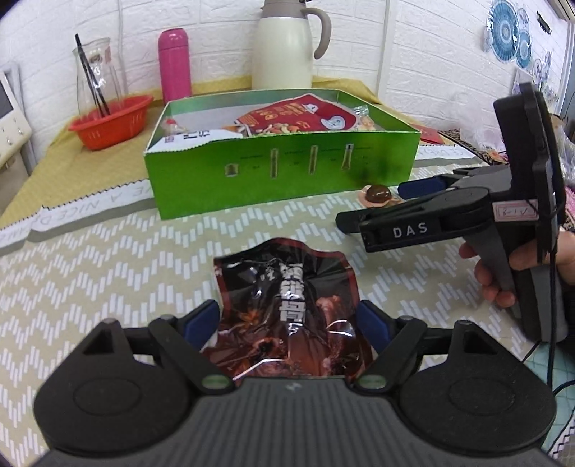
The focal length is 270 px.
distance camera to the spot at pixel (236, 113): 14.9 in
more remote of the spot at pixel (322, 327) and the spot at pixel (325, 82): the spot at pixel (325, 82)
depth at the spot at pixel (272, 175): 9.5 in
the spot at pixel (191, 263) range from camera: 7.8 in
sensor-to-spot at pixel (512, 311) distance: 6.6 in
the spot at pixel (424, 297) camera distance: 7.2 in
